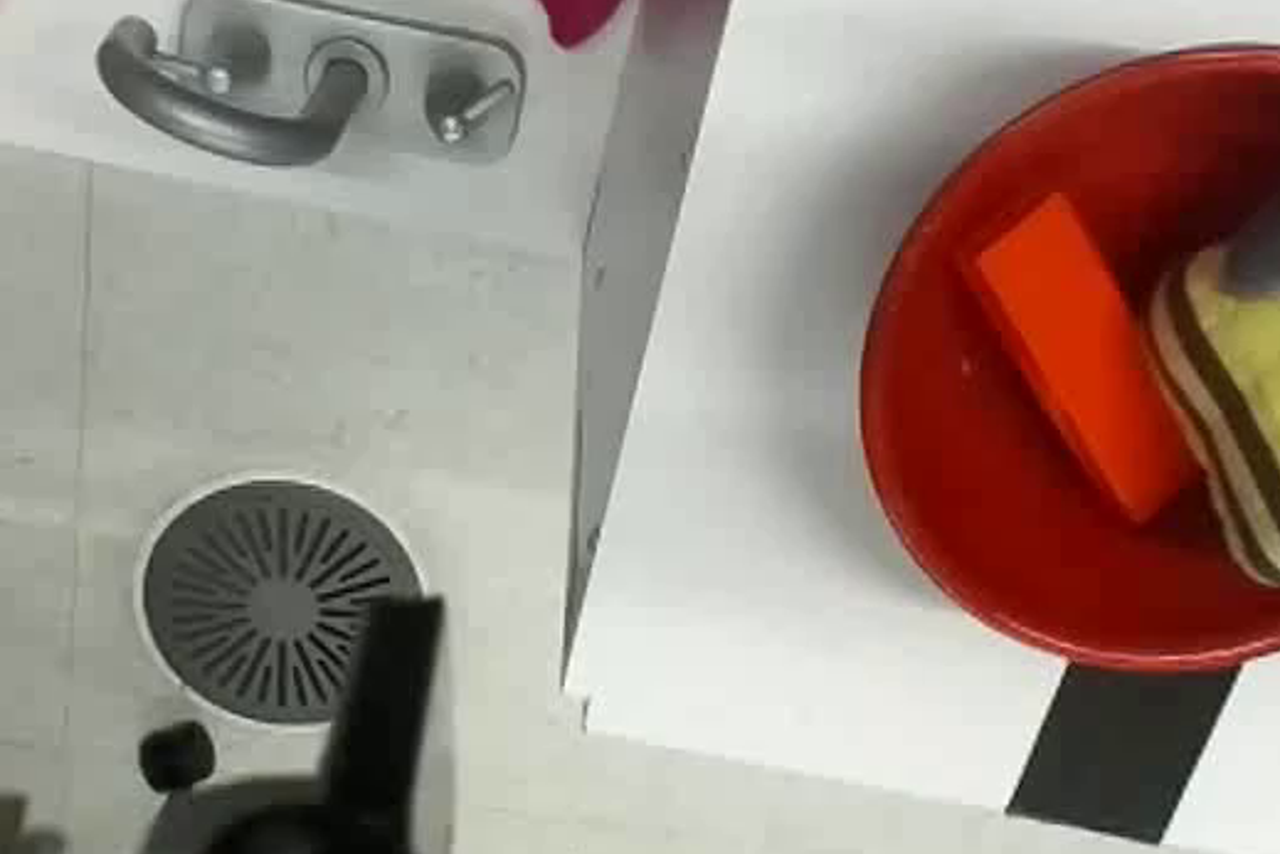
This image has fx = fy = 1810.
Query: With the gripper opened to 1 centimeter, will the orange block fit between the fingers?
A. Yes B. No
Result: B
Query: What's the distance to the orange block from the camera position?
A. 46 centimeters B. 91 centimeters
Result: A
